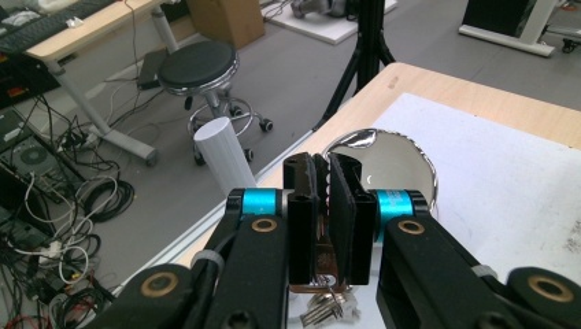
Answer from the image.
3D distance between pixel (47,176) and pixel (225,65): 0.93 meters
pixel (176,203) distance from viewpoint: 1.28 meters
farther from lens, pixel (225,65) or pixel (520,89): pixel (520,89)
viewer distance to pixel (47,176): 1.27 meters
extra camera distance pixel (261,158) compared to pixel (263,215): 1.30 meters
pixel (70,211) range from camera: 1.31 meters
